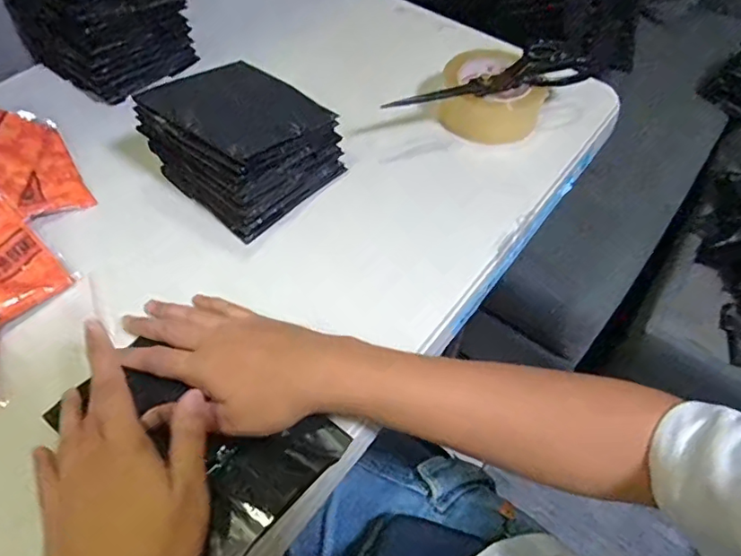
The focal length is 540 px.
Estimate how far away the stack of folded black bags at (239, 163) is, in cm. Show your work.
Edge pixels: (140, 92), (253, 241)
Actual size ≈ 18.2 cm
Size in the image = √((253 − 140)² + (241 − 92)²) = 187 px
Depth = focal length × actual size / size in the image = 540 × 18.2 / 187 = 52.6 cm
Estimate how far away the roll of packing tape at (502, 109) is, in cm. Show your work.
Edge pixels: (439, 104), (543, 104)
Actual size ≈ 11.9 cm
Size in the image = 543 − 439 = 104 px
Depth = focal length × actual size / size in the image = 540 × 11.9 / 104 = 61.8 cm
